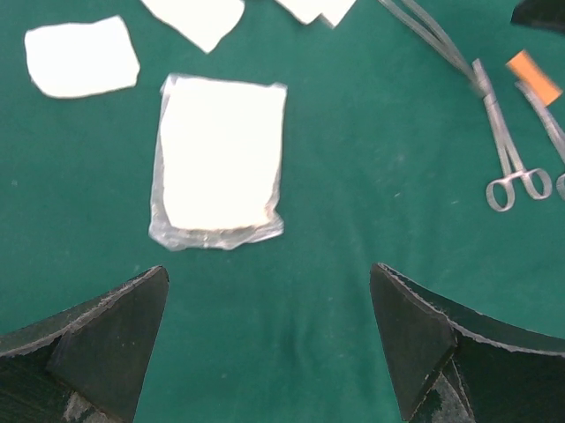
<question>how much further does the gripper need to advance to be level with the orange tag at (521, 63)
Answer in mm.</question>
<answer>roughly 243 millimetres</answer>
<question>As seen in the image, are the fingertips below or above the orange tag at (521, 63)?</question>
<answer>below</answer>
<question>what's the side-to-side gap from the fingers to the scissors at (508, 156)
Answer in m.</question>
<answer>0.211 metres right</answer>
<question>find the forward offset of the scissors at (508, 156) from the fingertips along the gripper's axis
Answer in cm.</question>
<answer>roughly 16.5 centimetres</answer>
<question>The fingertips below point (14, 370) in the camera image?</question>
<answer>no</answer>
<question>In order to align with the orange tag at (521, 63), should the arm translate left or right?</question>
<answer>right</answer>
